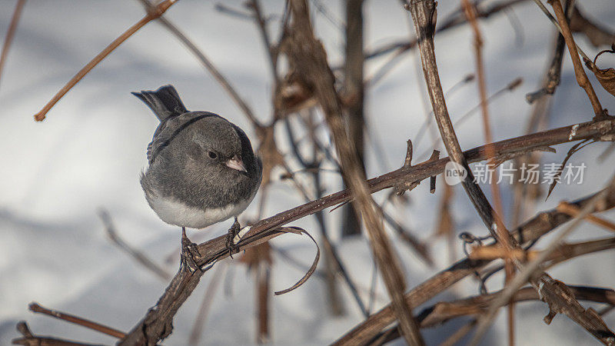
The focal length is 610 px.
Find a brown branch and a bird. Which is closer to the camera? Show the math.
Brown branch: at (77, 321), depth ~ 31.4 cm
Bird: at (197, 168), depth ~ 37.1 cm
Comparison: 31.4 < 37.1
Closer to the camera: brown branch
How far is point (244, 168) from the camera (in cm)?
36.2
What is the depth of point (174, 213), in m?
0.355
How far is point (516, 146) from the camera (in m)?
0.283
